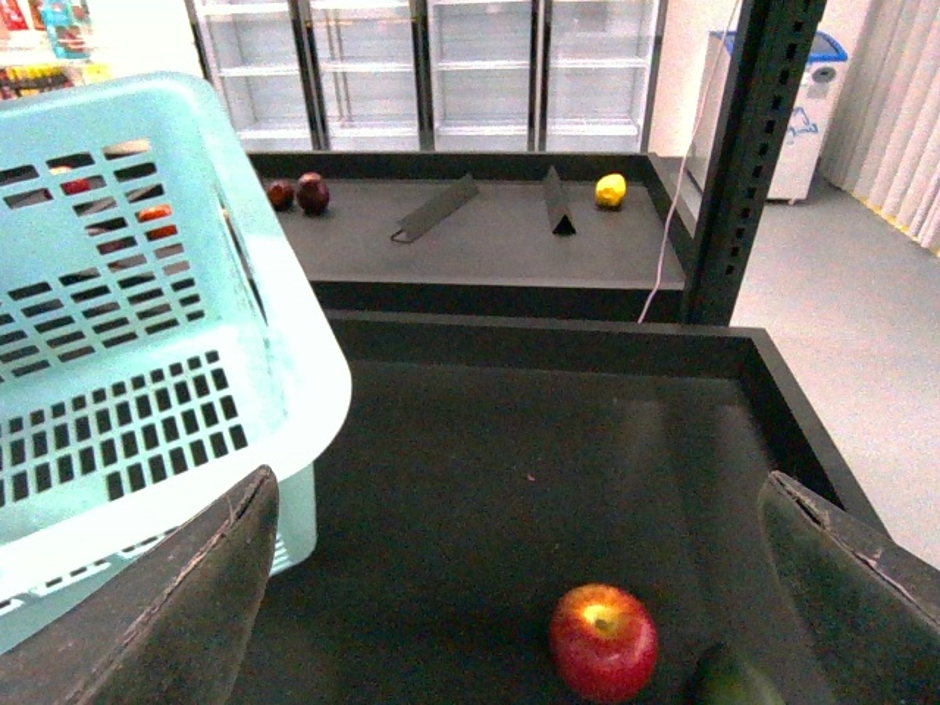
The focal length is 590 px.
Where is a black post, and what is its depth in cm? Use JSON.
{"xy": [749, 147], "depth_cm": 64.9}
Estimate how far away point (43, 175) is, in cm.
32.9
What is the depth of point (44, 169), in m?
0.328
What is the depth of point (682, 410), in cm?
74.0
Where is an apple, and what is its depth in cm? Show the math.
Location: (602, 641)
Opposite edges: (550, 643), (658, 643)
Span in pixels = 658 - 550 = 108 px
Physical span ~ 8.1 cm
Distance = focal length * physical span / span in pixels = 590 * 8.1 / 108 = 44.2 cm
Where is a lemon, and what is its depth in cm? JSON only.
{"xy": [610, 190], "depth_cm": 129.0}
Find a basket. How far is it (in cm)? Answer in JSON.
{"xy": [149, 294], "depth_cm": 42.0}
